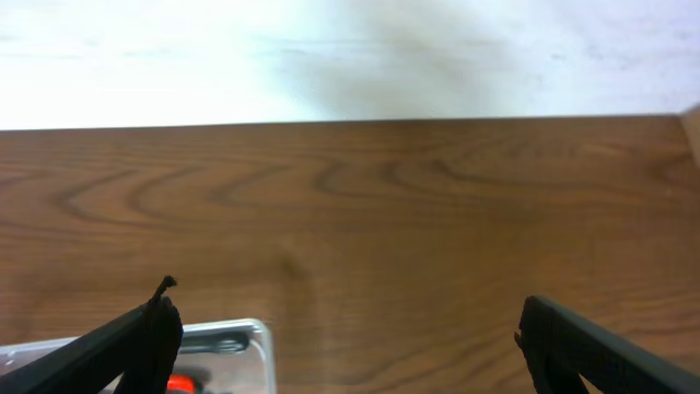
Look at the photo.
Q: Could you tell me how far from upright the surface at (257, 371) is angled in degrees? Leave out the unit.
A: 90
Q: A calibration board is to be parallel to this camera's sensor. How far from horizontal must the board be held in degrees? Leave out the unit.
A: 19
